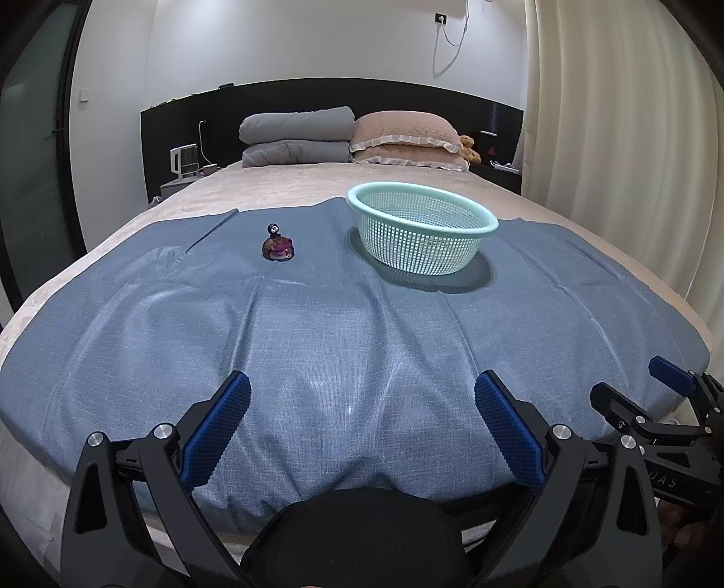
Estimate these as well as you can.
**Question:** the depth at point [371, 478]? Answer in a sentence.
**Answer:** Point [371, 478] is at a depth of 15.7 cm.

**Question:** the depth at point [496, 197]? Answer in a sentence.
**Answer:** Point [496, 197] is at a depth of 84.2 cm.

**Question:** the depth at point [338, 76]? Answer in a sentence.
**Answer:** Point [338, 76] is at a depth of 145.8 cm.

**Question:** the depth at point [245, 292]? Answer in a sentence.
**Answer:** Point [245, 292] is at a depth of 28.0 cm.

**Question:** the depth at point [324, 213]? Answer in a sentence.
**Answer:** Point [324, 213] is at a depth of 50.2 cm.

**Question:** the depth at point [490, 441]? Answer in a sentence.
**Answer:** Point [490, 441] is at a depth of 16.9 cm.

